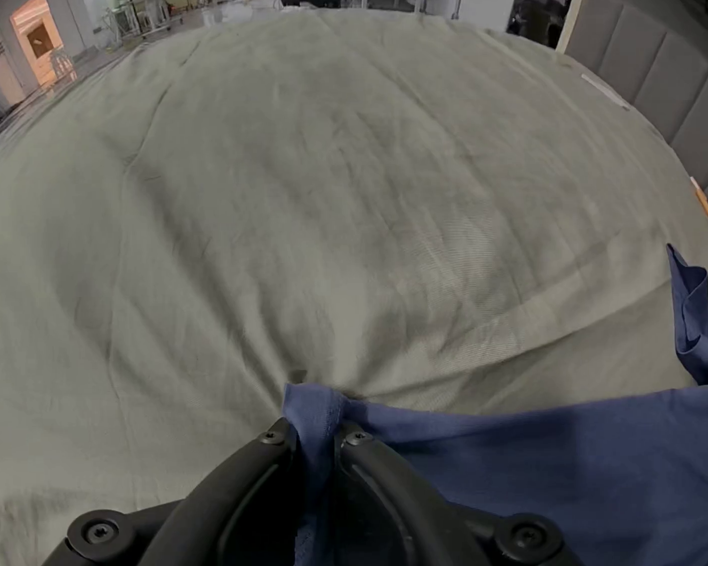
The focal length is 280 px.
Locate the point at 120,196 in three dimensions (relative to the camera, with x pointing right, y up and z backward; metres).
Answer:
(-0.135, 0.054, -0.124)

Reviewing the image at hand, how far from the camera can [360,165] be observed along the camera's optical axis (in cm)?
14.4

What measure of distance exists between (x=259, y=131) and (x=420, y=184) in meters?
0.10

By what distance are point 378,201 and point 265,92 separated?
0.14 meters

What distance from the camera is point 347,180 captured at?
0.452ft

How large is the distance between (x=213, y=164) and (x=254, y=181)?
1.28 inches

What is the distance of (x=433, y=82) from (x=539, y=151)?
11.3 cm

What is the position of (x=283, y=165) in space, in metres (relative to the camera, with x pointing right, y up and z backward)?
(-0.036, 0.063, -0.140)

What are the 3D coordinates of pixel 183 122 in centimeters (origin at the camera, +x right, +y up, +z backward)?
(-12.1, 12.2, -16.3)

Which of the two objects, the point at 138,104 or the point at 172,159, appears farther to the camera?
the point at 138,104

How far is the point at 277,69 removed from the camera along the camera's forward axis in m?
0.21

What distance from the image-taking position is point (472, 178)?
0.15 metres

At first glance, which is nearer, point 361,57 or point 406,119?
point 406,119

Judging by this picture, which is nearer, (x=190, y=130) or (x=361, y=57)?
(x=190, y=130)

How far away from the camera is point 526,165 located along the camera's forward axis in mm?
166

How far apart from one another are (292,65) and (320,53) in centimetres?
5.1

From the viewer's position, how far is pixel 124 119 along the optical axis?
6.85 inches

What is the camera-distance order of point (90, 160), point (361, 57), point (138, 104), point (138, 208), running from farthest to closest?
point (361, 57)
point (138, 104)
point (90, 160)
point (138, 208)

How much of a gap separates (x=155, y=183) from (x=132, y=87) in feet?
0.82

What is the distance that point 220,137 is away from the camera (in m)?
0.15

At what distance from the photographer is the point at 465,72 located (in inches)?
9.80

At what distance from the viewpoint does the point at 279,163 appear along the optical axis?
0.461 feet

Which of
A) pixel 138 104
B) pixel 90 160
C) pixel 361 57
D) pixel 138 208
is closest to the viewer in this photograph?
pixel 138 208
